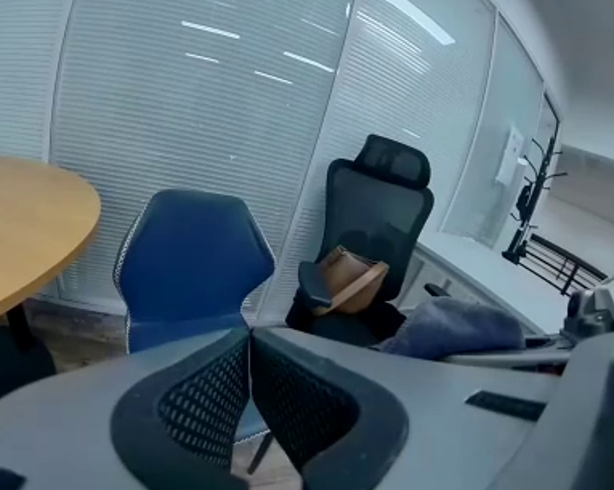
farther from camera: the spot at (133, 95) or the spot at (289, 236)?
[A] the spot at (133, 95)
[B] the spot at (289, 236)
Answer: B
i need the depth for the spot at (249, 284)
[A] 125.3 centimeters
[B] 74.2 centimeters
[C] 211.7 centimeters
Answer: B
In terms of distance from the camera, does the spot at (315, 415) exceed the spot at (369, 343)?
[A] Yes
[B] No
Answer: B
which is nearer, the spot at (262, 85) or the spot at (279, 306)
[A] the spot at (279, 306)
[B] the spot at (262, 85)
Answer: B
